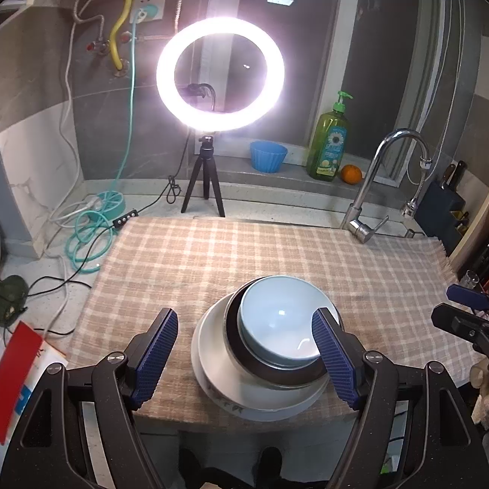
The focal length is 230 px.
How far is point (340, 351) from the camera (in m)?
0.082
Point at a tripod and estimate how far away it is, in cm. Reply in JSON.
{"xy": [207, 150], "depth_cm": 48.4}
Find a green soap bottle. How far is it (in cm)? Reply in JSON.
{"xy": [328, 143], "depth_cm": 57.1}
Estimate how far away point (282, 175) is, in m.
0.646
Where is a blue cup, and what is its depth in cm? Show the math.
Pixel: (268, 156)
Edges: (250, 157), (285, 157)
Apparent size = 285 − 250 = 35 px
Physical size ≈ 9.7 cm
Distance = focal length × physical size ÷ apparent size = 230 × 9.7 ÷ 35 = 63.7 cm
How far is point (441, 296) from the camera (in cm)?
44.1
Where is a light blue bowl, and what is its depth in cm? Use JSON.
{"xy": [280, 320], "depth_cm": 22.9}
